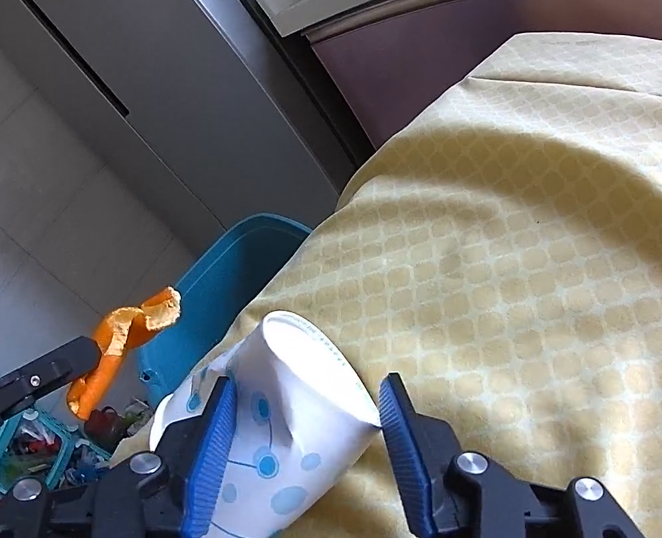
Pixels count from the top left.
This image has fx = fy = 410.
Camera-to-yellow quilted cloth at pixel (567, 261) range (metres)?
0.138
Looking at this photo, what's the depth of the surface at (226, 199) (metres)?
1.006
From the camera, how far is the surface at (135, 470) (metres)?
0.070
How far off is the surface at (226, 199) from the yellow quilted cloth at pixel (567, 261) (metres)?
0.955
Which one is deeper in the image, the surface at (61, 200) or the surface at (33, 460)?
surface at (61, 200)
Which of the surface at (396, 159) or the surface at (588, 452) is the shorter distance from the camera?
surface at (588, 452)
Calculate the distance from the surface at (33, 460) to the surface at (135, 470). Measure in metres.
1.379
